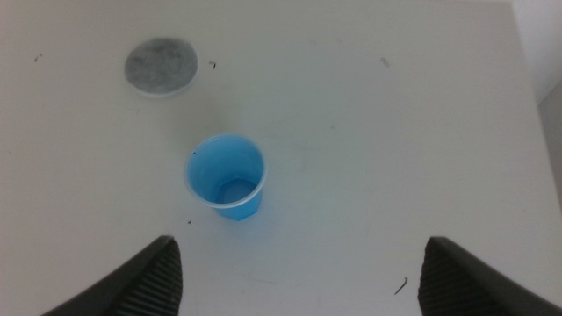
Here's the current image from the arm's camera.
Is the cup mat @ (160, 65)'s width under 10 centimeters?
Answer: yep
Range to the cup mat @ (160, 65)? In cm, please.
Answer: about 46.4 centimeters
